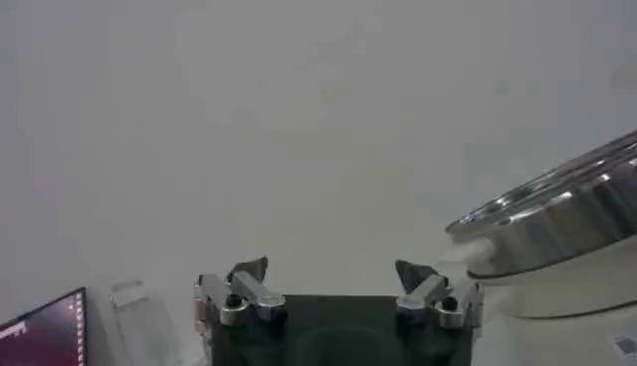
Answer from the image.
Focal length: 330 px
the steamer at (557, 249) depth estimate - 34.0 cm
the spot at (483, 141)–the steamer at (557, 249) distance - 42.8 cm
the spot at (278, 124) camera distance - 71.1 cm
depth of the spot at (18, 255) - 71.9 cm
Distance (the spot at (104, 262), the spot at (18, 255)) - 19.7 cm
